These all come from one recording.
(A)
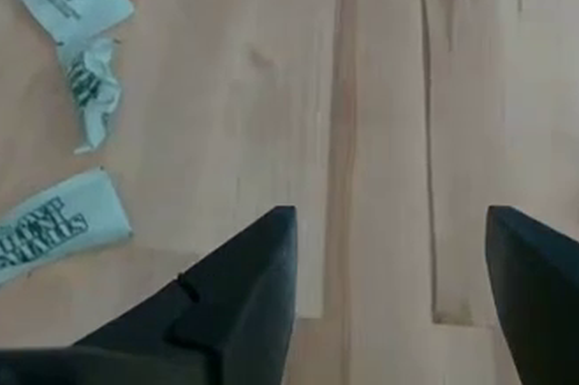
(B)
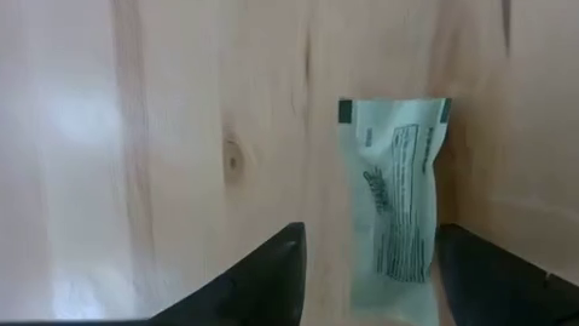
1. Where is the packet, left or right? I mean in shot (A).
left
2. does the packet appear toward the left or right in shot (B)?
right
